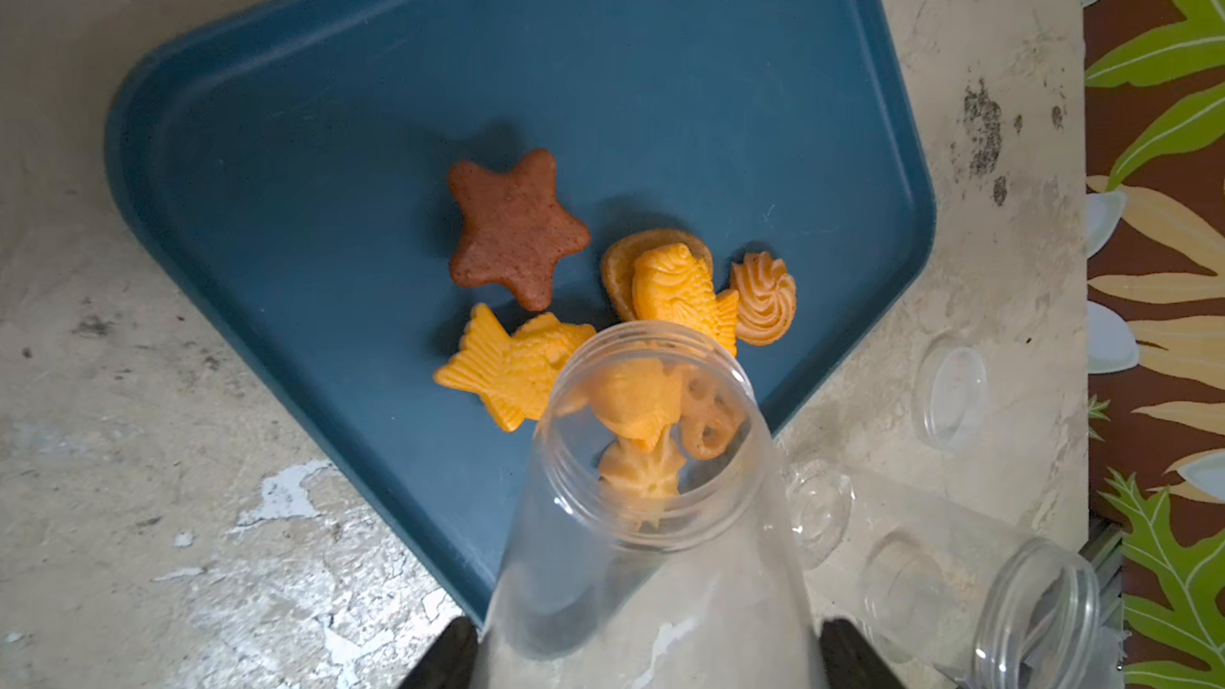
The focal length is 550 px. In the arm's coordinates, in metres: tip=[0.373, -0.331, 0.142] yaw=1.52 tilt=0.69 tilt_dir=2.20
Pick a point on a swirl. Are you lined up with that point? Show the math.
Swirl: at (764, 283)
Spot straight below the gripper: (468, 479)
Error right in the image ≈ 0.128 m
Error up in the image ≈ 0.067 m
Image right, in the arm's axes = (cos(yaw), sin(yaw)) = (cos(1.52), sin(1.52)) = (0.051, 0.999)
Image up, in the arm's axes = (-sin(yaw), cos(yaw)) = (-0.999, 0.051)
Move = error right × image right + error up × image up = 0.128 × (0.051, 0.999) + 0.067 × (-0.999, 0.051) = (-0.060, 0.131) m
Target = tip + move = (0.373, -0.331) + (-0.060, 0.131) = (0.313, -0.200) m
Length of the move = √((-0.060)² + 0.131²) = 0.144 m
Lined up (within 0.02 m)? 0.144 ≥ 0.02, so no
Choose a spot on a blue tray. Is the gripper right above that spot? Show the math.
Blue tray: at (646, 23)
Spot straight below the gripper: (468, 479)
Error right in the image ≈ 0.072 m
Error up in the image ≈ 0.163 m
Image right, in the arm's axes = (cos(yaw), sin(yaw)) = (cos(1.52), sin(1.52)) = (0.051, 0.999)
Image up, in the arm's axes = (-sin(yaw), cos(yaw)) = (-0.999, 0.051)
Move = error right × image right + error up × image up = 0.072 × (0.051, 0.999) + 0.163 × (-0.999, 0.051) = (-0.159, 0.080) m
Target = tip + move = (0.373, -0.331) + (-0.159, 0.080) = (0.214, -0.251) m
Length of the move = √((-0.159)² + 0.080²) = 0.178 m
Lined up (within 0.02 m)? 0.178 ≥ 0.02, so no
